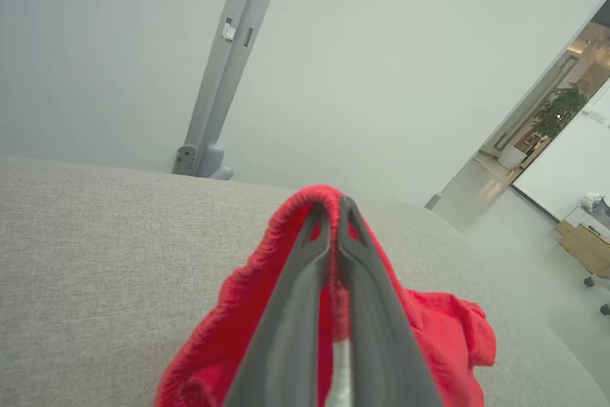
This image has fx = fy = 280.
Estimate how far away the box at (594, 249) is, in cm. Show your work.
Actual span ≈ 30.1 cm
Edges: (582, 263), (604, 239)
Span in pixels = sqrt((604 - 582)^2 + (263 - 239)^2) = 33 px
Depth = focal length * actual span / span in pixels = 280 * 30.1 / 33 = 255.4 cm
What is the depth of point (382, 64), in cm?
69.0
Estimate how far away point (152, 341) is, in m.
0.174
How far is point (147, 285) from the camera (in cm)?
20.0
